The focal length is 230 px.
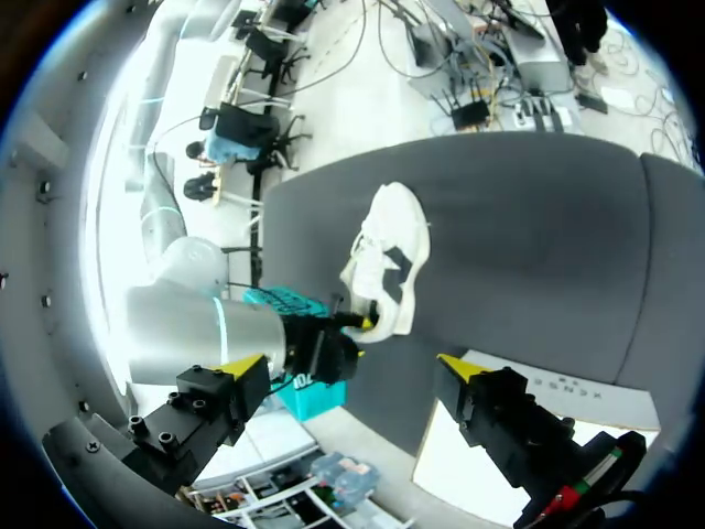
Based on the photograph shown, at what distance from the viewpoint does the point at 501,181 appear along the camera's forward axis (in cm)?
28.0

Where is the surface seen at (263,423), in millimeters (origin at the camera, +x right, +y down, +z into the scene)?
(-1299, 2189, 2634)

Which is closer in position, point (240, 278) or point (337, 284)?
point (337, 284)

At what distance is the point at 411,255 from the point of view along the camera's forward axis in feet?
1.254

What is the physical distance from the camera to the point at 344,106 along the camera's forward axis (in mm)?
1604

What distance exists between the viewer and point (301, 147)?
2.125 m

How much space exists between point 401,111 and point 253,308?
1493 millimetres

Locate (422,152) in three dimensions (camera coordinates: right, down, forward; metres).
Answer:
(0.125, -0.219, 0.377)

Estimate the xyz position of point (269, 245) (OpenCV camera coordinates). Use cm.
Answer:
(-35.8, -11.0, 93.3)

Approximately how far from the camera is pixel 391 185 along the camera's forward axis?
1.282ft

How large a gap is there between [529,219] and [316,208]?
536 millimetres

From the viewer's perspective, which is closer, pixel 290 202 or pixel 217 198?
pixel 290 202

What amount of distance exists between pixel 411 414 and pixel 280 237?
2.372ft

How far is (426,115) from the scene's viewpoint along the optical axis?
1.084m

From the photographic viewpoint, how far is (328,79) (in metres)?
1.738

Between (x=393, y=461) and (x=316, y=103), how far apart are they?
11.354 ft

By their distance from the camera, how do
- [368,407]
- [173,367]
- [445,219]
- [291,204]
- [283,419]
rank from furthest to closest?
1. [283,419]
2. [291,204]
3. [368,407]
4. [445,219]
5. [173,367]

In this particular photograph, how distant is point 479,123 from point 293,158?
6.525 feet

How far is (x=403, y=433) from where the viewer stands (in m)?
0.456

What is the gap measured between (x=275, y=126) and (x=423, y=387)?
8.126 ft

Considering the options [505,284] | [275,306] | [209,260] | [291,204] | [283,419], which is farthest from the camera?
[283,419]

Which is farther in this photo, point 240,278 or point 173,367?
point 240,278

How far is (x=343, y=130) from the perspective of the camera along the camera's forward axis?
1.640 meters
